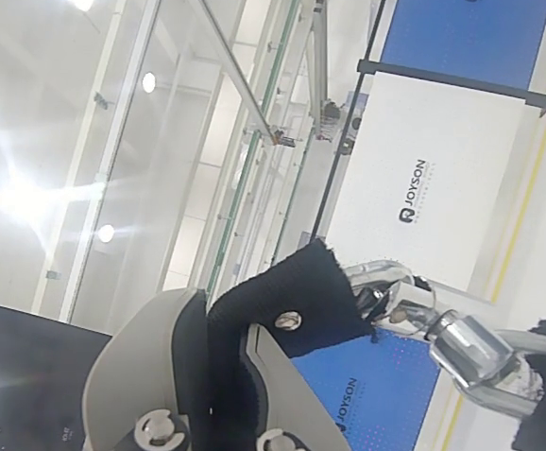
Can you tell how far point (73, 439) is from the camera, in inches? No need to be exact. 107
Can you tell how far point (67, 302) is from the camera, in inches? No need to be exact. 163
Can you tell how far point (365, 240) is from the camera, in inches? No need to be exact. 123
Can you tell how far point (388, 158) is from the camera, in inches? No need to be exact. 124
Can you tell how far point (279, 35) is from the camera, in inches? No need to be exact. 278
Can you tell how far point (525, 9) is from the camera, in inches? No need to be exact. 122
